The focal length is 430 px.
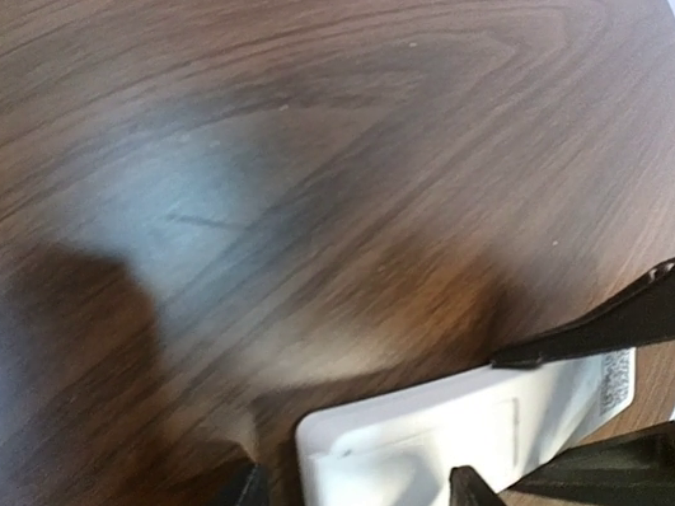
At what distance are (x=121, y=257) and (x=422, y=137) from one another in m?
0.090

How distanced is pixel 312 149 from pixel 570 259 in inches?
4.73

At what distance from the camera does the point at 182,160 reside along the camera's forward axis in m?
0.092

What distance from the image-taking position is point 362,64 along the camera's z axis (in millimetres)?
116

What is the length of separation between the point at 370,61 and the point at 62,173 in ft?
0.290

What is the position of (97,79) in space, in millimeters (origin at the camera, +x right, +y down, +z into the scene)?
(-55, -40, 83)

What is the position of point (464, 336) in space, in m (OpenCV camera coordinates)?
(0.040, 0.026, 0.129)

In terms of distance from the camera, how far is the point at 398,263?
118mm

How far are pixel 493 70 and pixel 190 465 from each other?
0.530ft

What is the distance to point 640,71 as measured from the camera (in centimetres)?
22.8

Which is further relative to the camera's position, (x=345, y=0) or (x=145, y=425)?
(x=345, y=0)

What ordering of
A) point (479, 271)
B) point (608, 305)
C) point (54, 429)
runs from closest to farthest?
point (54, 429) → point (608, 305) → point (479, 271)

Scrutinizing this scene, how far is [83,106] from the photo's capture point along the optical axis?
0.081 m

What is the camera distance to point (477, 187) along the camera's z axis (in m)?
0.135

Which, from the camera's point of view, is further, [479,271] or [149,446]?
[479,271]

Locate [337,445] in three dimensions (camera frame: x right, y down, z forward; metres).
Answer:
(0.000, 0.041, 0.085)

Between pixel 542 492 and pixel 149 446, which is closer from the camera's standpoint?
pixel 149 446

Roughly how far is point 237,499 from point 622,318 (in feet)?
0.338

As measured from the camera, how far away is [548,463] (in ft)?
0.380

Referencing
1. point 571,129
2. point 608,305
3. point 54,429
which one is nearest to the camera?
point 54,429

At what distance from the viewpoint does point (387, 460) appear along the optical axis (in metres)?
0.090

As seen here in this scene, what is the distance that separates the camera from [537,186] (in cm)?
15.2

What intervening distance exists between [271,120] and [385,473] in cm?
8.9
